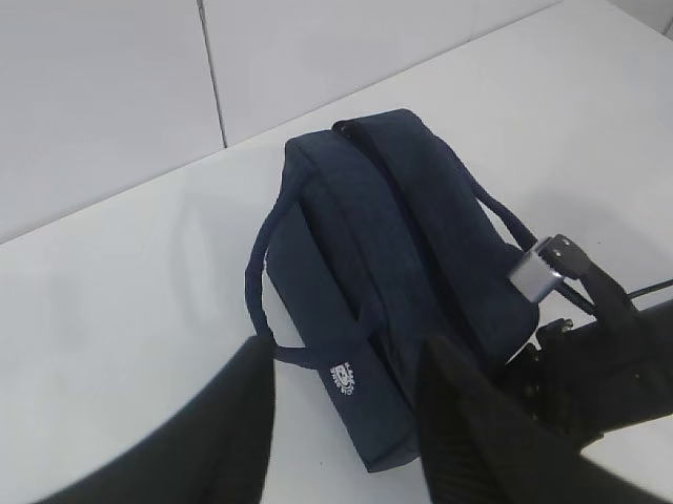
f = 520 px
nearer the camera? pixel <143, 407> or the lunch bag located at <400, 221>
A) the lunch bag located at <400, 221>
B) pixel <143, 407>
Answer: A) the lunch bag located at <400, 221>
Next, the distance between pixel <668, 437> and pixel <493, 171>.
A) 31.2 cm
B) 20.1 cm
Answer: A) 31.2 cm
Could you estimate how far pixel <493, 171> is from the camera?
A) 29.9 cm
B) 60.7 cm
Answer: B) 60.7 cm
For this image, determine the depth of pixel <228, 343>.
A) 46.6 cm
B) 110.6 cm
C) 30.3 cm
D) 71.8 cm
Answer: A) 46.6 cm
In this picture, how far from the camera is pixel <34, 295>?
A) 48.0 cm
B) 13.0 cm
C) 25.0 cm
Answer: A) 48.0 cm
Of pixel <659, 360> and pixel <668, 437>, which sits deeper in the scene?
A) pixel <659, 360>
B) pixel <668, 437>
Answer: B) pixel <668, 437>
